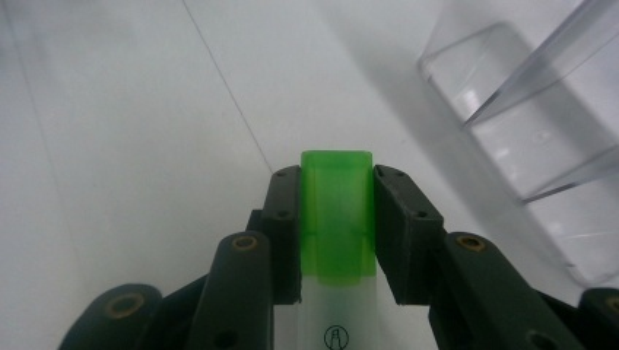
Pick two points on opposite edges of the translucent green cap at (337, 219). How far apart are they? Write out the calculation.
Real size ≈ 3.6 cm
Endpoints: (337, 152), (337, 285)
Size in the image = 285 - 152 = 133 px
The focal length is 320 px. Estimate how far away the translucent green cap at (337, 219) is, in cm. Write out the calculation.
Distance = focal length · real size / size in the image = 320 · 3.6 / 133 = 8.7 cm
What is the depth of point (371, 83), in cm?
15.9
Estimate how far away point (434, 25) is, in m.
0.169
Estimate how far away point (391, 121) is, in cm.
15.2
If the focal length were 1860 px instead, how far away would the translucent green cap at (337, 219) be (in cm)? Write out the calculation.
Distance = focal length · real size / size in the image = 1860 · 3.6 / 133 = 50.3 cm
